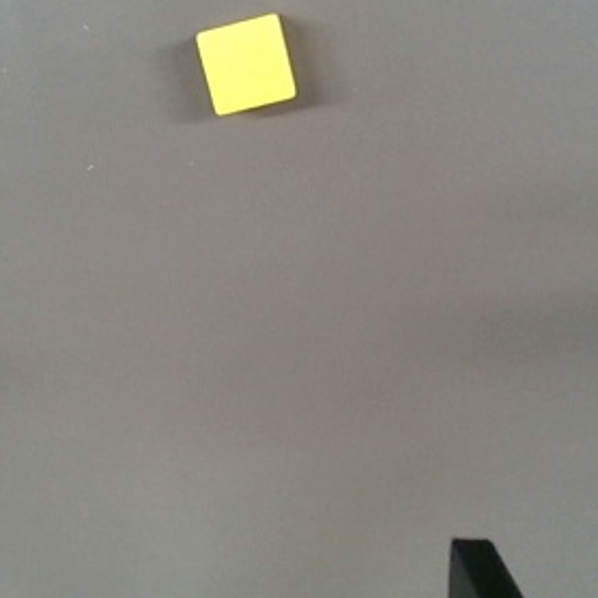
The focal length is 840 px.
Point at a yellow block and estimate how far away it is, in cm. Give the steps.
Position in the image: (246, 61)
Endpoints: (236, 24), (257, 106)
Size in pixels = √((257 − 236)² + (106 − 24)²) = 85 px
True size ≈ 4.9 cm
Depth = focal length × true size / size in pixels = 840 × 4.9 / 85 = 48.4 cm
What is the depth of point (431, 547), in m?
0.637
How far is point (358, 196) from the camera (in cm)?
56.0
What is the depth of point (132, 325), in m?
0.590
